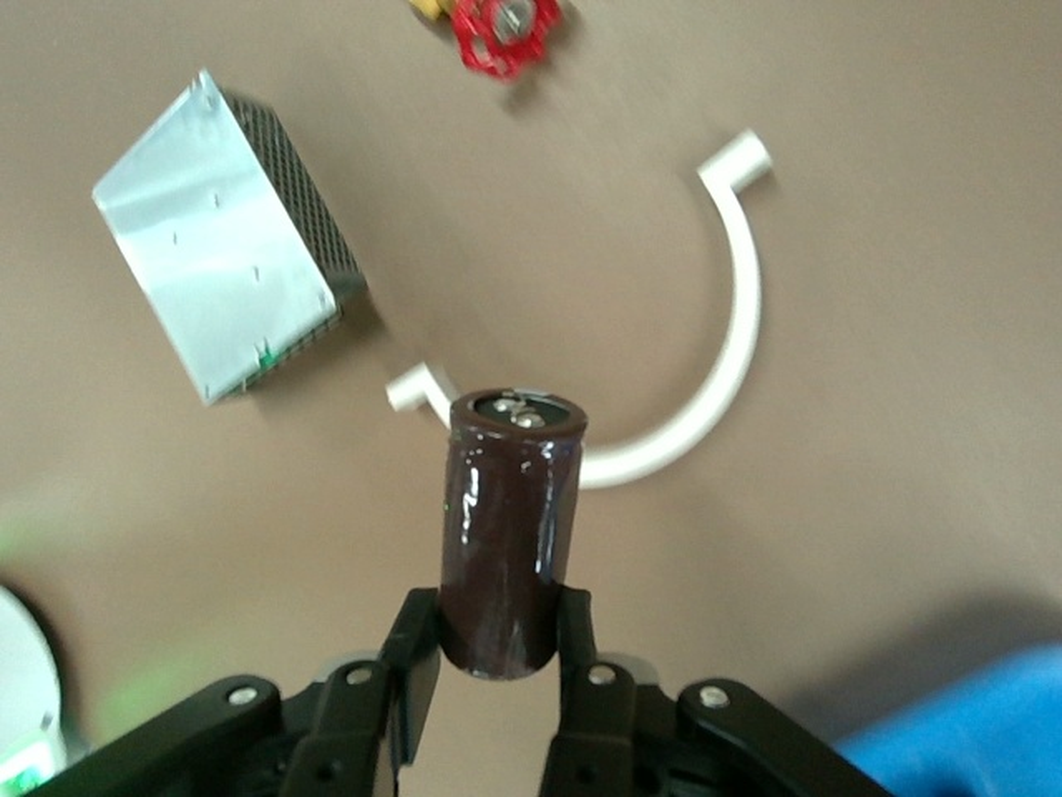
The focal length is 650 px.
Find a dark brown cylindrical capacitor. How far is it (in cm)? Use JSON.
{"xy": [515, 460], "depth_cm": 13.8}
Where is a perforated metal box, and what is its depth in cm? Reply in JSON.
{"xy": [229, 241], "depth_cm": 30.8}
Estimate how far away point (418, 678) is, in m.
0.133
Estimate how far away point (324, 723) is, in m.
0.102
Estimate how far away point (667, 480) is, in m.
0.298
